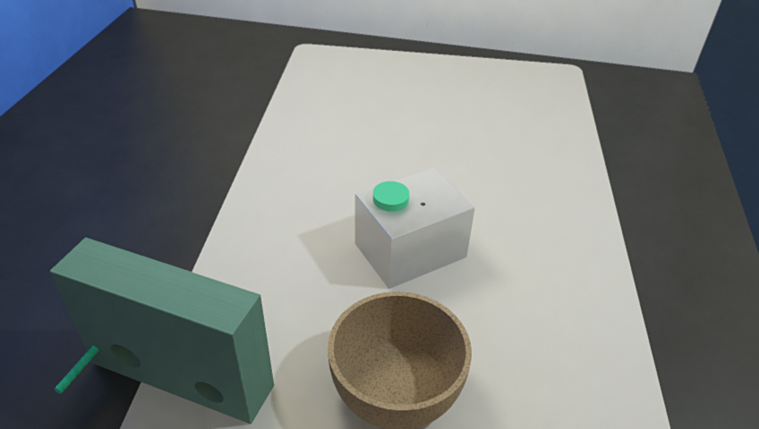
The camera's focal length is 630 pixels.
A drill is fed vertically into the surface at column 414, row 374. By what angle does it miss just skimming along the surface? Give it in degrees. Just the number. 90
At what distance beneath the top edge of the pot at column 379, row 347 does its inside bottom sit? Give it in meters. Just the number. 0.048
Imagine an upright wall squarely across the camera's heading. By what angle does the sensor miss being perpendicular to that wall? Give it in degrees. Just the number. 48
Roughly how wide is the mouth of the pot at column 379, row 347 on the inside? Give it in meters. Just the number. 0.102
